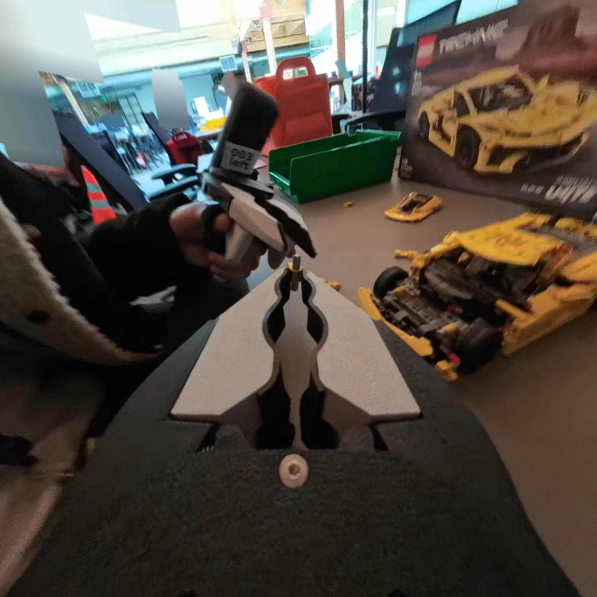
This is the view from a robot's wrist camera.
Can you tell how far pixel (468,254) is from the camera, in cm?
Close to 27.7 cm.
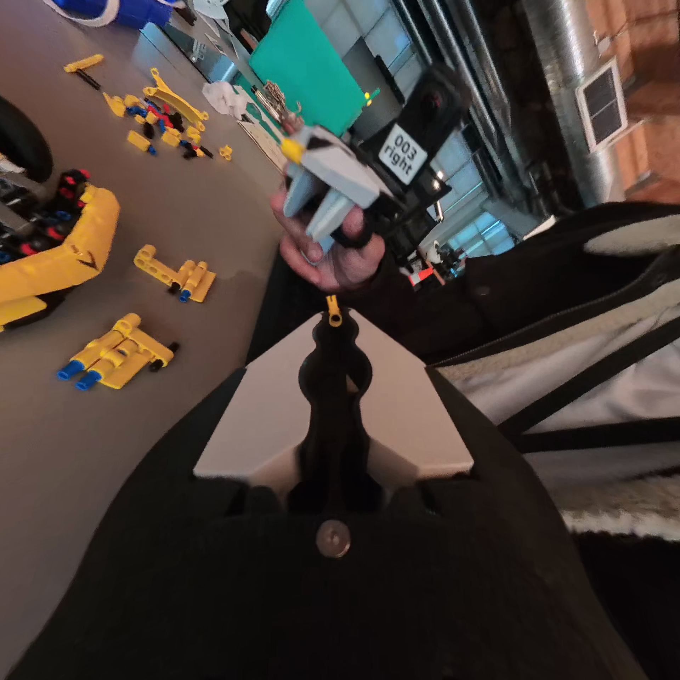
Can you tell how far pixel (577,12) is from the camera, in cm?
Close to 240.2 cm.
